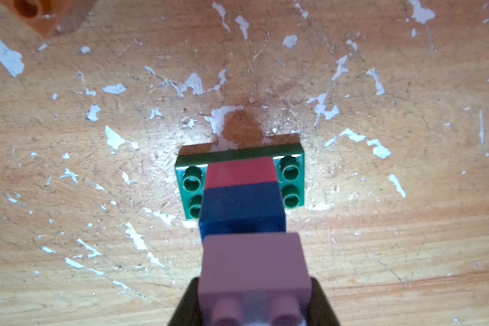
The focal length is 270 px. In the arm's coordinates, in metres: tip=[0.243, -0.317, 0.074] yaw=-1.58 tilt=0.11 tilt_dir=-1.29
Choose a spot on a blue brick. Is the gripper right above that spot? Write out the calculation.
Blue brick: at (242, 209)
Spot straight below the gripper: (250, 290)
Gap right in the picture ≈ -0.001 m
Gap up in the picture ≈ 0.021 m
Picture right, in the arm's axes = (cos(yaw), sin(yaw)) = (cos(-1.58), sin(-1.58)) = (-0.009, -1.000)
Picture up, in the arm's axes = (-sin(yaw), cos(yaw)) = (1.000, -0.009)
Move = gap right × picture right + gap up × picture up = -0.001 × (-0.009, -1.000) + 0.021 × (1.000, -0.009) = (0.021, 0.001) m
Goal = tip + move = (0.243, -0.317) + (0.021, 0.001) = (0.264, -0.316) m
Length of the move = √(0.021² + 0.001²) = 0.021 m
Lined up (within 0.02 m)? 0.021 ≥ 0.02, so no
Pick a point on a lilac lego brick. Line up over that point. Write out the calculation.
Lilac lego brick: at (256, 281)
Spot straight below the gripper: (250, 290)
Gap right in the picture ≈ 0.000 m
Gap up in the picture ≈ 0.021 m
Picture right, in the arm's axes = (cos(yaw), sin(yaw)) = (cos(-1.58), sin(-1.58)) = (-0.009, -1.000)
Picture up, in the arm's axes = (-sin(yaw), cos(yaw)) = (1.000, -0.009)
Move = gap right × picture right + gap up × picture up = 0.000 × (-0.009, -1.000) + 0.021 × (1.000, -0.009) = (0.021, 0.000) m
Goal = tip + move = (0.243, -0.317) + (0.021, 0.000) = (0.264, -0.317) m
Length of the move = √(0.021² + 0.000²) = 0.021 m
Lined up before the move (within 0.02 m)? 0.021 ≥ 0.02, so no
